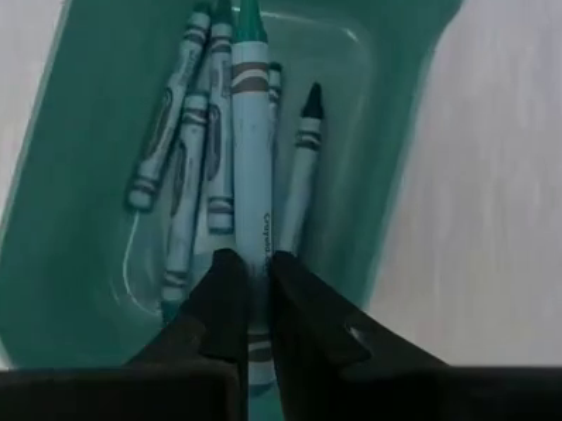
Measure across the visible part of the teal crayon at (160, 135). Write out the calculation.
Actual size ≈ 8.2 cm
Edge pixels: (136, 210), (205, 4)
Size in the image = √((205 - 136)² + (210 - 4)²) = 217 px
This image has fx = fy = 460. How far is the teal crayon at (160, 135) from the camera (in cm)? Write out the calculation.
Depth = focal length · actual size / size in the image = 460 · 8.2 / 217 = 17.4 cm
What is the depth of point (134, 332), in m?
0.163
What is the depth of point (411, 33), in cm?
14.8
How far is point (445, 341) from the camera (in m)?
0.157
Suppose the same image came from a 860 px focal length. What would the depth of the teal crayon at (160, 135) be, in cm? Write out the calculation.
Depth = focal length · actual size / size in the image = 860 · 8.2 / 217 = 32.5 cm
